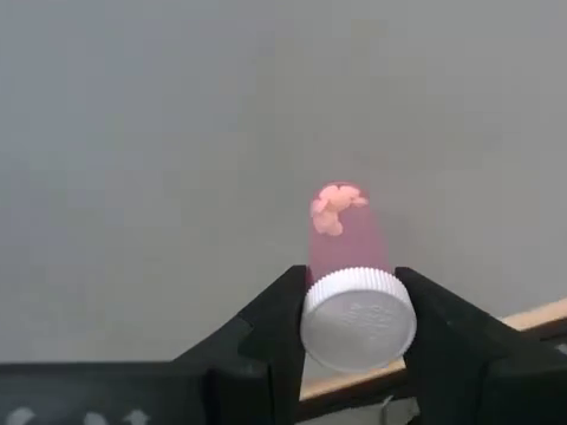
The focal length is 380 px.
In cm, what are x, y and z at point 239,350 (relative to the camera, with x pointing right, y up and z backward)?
(-0.7, -2.2, -6.2)

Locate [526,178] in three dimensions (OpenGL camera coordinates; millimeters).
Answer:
(104, 14, -154)

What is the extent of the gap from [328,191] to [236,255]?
0.058 metres

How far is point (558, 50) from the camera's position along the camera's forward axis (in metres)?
0.130

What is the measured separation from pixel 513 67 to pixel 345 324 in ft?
0.389

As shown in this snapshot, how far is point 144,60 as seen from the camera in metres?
0.138

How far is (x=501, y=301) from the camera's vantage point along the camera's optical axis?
0.614ft

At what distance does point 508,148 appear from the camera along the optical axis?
0.487 ft

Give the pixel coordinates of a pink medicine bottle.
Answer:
(341, 236)

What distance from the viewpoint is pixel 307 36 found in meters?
0.132

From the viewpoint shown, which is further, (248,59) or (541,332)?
(541,332)

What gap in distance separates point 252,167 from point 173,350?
0.373 ft

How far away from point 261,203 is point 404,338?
9.6cm

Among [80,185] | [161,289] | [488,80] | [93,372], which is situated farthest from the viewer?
[161,289]

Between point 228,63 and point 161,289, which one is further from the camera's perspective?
point 161,289

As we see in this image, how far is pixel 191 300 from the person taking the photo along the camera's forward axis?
190 mm

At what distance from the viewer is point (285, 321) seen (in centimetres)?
7.1

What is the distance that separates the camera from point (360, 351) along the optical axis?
8.1 centimetres
